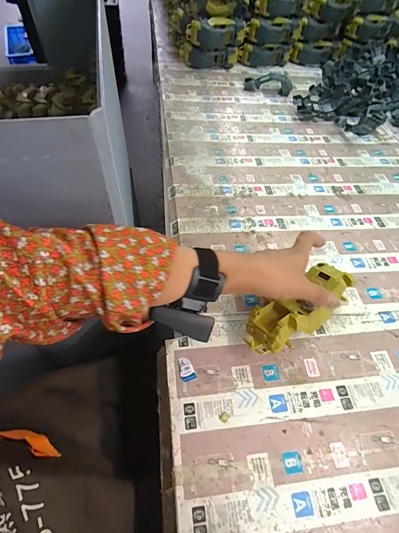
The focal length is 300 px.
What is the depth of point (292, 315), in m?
0.367
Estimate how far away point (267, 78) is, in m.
0.833
